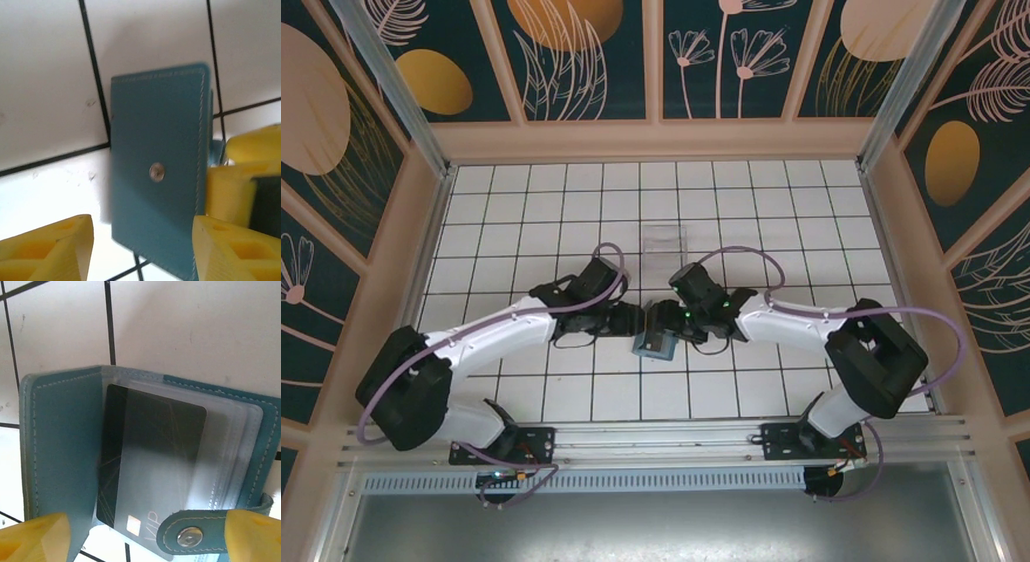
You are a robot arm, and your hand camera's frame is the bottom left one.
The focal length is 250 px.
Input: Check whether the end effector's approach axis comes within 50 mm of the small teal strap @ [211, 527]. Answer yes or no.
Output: Yes.
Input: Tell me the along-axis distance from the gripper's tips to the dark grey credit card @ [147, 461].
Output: It's 0.041 m.
